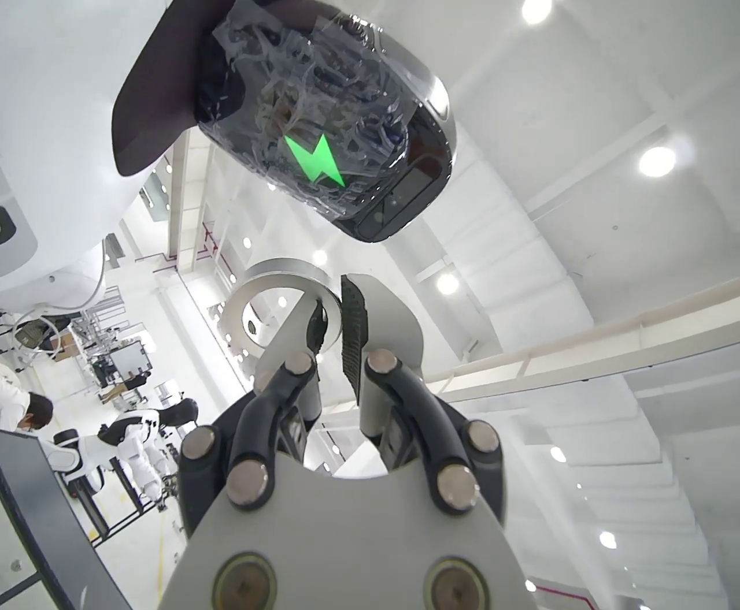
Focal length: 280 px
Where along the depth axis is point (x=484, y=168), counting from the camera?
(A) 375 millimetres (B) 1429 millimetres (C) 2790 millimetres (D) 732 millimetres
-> C
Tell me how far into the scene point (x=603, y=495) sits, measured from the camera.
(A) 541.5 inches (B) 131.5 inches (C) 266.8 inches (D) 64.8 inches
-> B
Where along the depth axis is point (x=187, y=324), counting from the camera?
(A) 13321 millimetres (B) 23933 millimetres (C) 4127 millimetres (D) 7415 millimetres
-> D
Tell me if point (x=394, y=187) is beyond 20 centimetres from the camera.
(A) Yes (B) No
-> A
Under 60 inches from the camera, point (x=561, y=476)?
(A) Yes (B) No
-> B
